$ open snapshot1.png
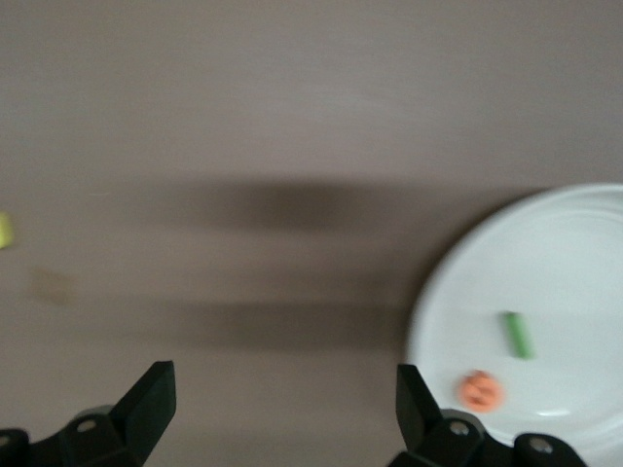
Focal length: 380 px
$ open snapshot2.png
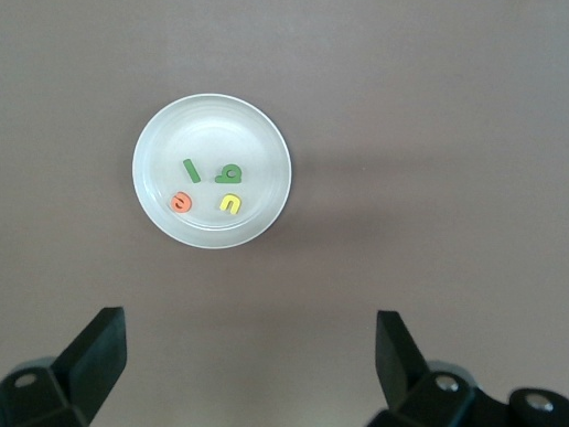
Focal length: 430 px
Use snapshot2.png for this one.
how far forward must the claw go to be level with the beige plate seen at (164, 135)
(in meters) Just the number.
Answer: 0.388
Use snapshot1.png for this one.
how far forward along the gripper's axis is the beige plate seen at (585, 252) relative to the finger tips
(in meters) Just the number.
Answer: 0.066
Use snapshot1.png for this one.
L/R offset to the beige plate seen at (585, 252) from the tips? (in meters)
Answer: right 0.176
